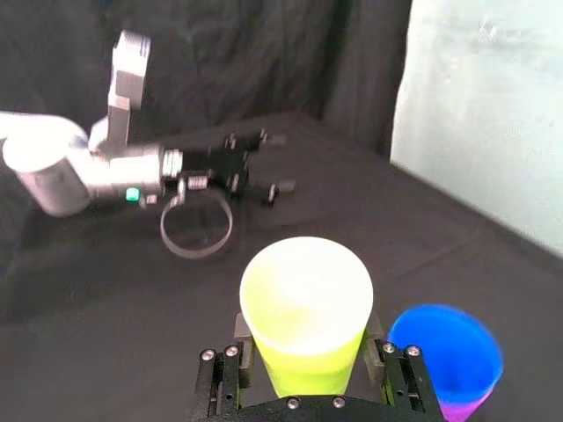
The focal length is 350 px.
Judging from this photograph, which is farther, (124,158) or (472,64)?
(472,64)

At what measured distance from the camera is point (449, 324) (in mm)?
239

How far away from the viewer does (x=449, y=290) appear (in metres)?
0.372

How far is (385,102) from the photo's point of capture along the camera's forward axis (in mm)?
822

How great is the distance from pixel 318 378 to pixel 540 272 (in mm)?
357

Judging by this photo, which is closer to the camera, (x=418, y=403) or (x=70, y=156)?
(x=418, y=403)

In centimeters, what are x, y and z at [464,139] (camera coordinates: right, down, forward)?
(40.9, -17.7, 78.6)

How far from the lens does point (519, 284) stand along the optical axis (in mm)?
373

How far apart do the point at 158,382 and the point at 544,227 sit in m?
0.734

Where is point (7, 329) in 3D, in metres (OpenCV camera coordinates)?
(-0.290, 0.118, 0.359)

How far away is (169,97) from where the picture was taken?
75.2cm

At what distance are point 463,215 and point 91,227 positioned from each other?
1.751 feet

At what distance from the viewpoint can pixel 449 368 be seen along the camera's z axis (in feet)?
0.823

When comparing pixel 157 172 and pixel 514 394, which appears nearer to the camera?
pixel 514 394

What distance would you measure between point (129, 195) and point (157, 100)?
0.440m

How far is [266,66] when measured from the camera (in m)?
0.786

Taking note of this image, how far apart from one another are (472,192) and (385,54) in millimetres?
378

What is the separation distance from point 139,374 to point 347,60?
2.616 feet

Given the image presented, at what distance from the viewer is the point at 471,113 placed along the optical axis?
749mm

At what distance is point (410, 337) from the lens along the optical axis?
0.248 meters

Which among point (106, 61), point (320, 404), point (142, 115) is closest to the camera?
point (320, 404)

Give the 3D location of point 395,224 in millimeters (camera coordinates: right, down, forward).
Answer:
(151, 11, 474)

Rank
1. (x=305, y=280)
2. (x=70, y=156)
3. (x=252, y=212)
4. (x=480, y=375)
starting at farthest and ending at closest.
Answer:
(x=252, y=212) > (x=70, y=156) > (x=480, y=375) > (x=305, y=280)
